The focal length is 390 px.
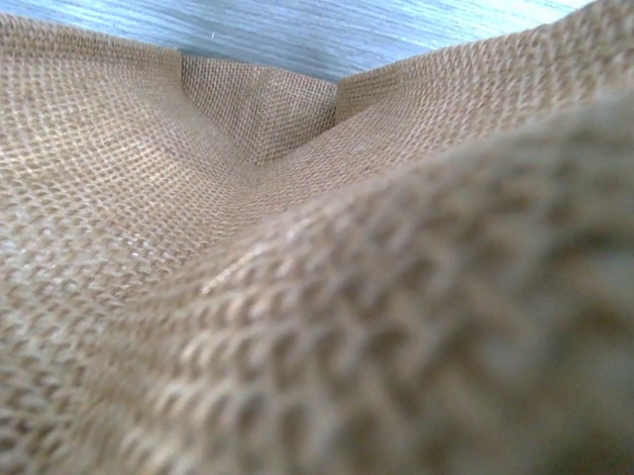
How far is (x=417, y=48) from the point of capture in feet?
0.709

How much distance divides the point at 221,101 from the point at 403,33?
108 millimetres

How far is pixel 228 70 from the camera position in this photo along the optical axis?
8.17 inches

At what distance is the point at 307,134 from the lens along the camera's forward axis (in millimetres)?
208

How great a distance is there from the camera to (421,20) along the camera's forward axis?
0.212 m

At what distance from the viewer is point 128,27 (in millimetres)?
218

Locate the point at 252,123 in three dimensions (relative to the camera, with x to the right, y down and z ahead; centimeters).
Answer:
(-3.1, -6.3, 20.5)

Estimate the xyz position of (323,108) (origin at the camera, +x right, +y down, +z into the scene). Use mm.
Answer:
(6, -71, 206)

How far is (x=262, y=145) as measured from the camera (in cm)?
20.5

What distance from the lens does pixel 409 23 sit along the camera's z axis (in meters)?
0.213

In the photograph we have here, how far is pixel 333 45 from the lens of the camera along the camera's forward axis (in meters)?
0.217

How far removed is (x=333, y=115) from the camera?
8.12 inches

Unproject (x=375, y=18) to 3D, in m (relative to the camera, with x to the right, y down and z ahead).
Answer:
(0.035, -0.123, 0.213)
